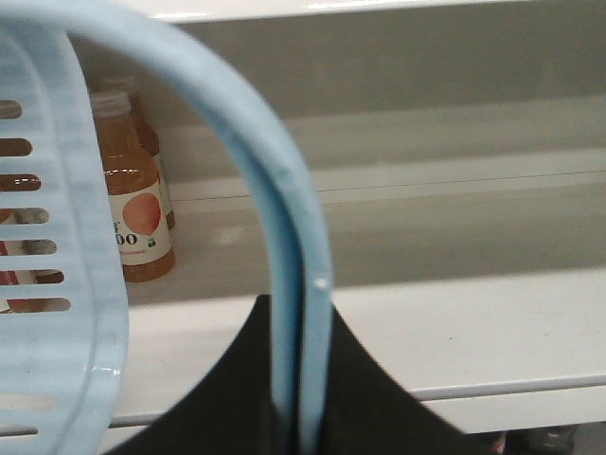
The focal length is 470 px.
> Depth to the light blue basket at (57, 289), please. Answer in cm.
That's 22.2 centimeters.
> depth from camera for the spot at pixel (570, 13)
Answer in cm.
The spot at pixel (570, 13) sits about 55.6 centimeters away.
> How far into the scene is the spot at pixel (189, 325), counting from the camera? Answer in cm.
It's about 41.7 centimeters away.
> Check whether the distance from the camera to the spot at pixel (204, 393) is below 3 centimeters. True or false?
False.
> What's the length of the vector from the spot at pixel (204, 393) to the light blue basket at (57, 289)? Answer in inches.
I'd say 7.0 inches.
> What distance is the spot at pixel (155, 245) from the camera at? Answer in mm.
The depth is 501 millimeters.
